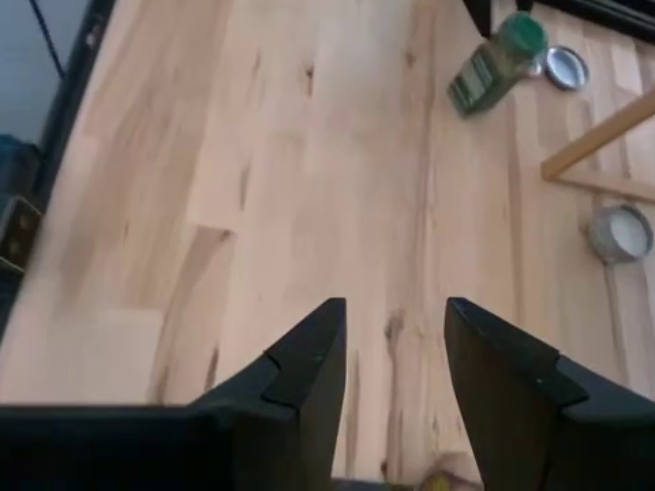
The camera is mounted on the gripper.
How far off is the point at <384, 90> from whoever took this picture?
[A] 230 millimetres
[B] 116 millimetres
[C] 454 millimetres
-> C
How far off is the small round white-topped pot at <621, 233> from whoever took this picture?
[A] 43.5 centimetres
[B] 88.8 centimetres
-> A
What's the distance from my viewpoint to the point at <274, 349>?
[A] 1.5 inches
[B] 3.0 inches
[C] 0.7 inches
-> B
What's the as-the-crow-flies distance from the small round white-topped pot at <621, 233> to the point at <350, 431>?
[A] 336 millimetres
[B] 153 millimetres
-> A
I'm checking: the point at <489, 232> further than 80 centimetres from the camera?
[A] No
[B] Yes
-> A
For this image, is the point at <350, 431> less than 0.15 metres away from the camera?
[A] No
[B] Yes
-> A
